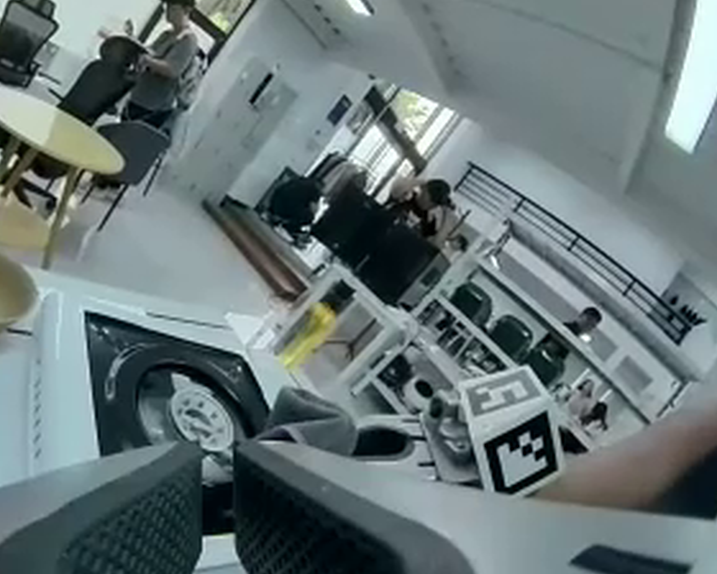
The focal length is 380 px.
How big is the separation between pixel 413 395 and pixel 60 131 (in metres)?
3.35

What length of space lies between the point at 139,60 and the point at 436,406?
213.8 centimetres

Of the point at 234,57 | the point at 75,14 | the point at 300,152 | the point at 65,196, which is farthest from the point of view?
the point at 300,152

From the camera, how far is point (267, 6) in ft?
13.10

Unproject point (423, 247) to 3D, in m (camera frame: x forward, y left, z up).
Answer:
(2.790, -0.454, 0.270)

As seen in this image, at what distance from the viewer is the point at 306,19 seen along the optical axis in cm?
438.7

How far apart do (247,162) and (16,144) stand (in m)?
4.14

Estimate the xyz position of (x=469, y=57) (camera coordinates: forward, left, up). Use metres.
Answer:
(3.677, -1.236, 2.221)

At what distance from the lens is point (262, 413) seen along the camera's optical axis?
41.6 centimetres

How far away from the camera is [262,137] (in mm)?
4812

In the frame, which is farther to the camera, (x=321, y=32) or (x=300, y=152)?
(x=300, y=152)

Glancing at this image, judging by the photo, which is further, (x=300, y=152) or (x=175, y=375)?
(x=300, y=152)

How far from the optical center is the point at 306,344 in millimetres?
697

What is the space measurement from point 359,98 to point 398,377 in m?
4.32

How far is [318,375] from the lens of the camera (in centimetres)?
329.3

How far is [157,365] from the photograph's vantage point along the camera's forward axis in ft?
1.11

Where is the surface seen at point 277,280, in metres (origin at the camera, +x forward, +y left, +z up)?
(4.134, 0.851, 0.065)

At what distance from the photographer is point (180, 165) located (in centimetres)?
419.3

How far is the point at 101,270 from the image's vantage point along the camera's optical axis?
1919mm

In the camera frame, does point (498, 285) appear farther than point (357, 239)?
Yes

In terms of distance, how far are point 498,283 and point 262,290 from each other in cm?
223.4

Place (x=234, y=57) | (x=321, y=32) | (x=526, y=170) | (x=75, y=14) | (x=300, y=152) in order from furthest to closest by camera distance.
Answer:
(x=526, y=170)
(x=300, y=152)
(x=321, y=32)
(x=234, y=57)
(x=75, y=14)

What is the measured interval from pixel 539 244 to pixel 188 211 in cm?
366.4
